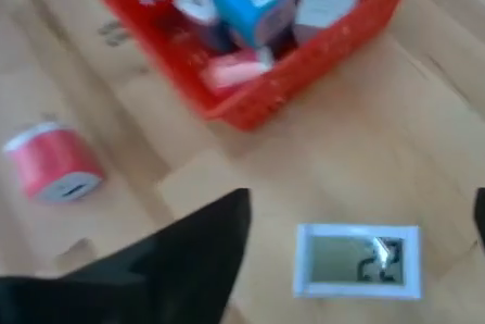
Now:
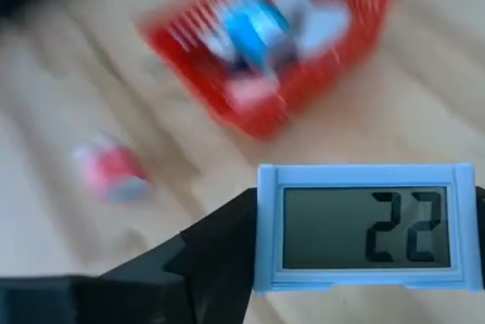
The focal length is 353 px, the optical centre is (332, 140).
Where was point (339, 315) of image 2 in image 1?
out of view
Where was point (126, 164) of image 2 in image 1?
[71, 156]
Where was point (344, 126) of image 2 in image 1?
[347, 118]
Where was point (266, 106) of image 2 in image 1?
[255, 91]
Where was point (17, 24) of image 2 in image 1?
out of view
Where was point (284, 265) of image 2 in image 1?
moved
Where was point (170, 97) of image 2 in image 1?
[132, 70]
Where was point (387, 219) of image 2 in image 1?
moved
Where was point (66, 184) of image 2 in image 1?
out of view
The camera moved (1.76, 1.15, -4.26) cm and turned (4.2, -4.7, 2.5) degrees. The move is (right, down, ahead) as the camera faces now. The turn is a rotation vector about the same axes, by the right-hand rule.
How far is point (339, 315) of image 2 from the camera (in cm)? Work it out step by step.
Same point in image 1: out of view, so can't triangulate
Depth ~ 20.4 cm
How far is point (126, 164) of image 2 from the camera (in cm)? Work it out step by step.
Same point in image 1: (71, 156)
Lens distortion: small
With the camera's turn undone = (71, 156) rotated by (-4.2, 4.7, -2.5) degrees = (113, 191)
Parallax in y = 191 - 164 = 27 px
Pixels from centre = 191 - 140 = 51 px
Depth = (focal length * move down - pixels from centre * move ahead) / parallax = (353 * 1.15 - 51 * (-4.26)) / 27 = (405.95 - (-217.26)) / 27 = 623.21 / 27 = 23.1 cm
